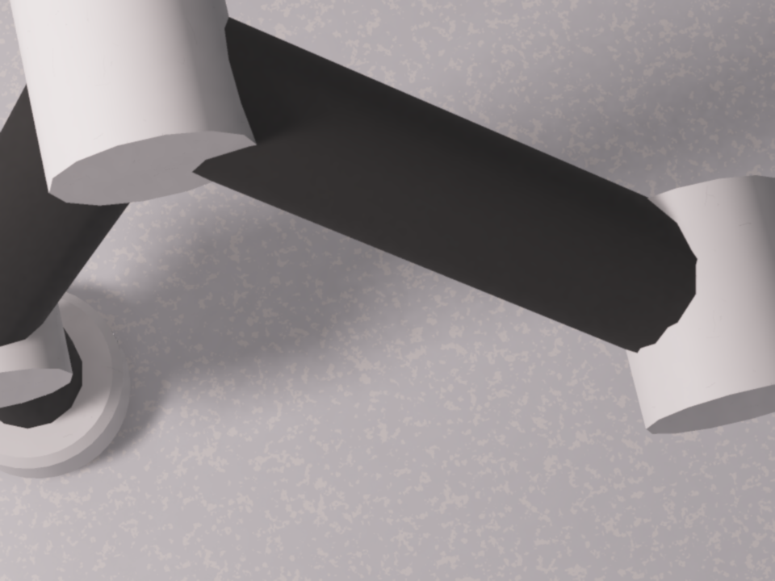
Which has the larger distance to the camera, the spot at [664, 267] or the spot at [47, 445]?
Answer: spot at [47, 445]
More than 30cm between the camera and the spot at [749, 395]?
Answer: Yes
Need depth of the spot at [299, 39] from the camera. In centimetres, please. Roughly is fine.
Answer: 114
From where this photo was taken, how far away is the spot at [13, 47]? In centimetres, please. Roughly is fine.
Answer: 114
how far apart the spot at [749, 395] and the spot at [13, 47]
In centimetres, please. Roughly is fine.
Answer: 49
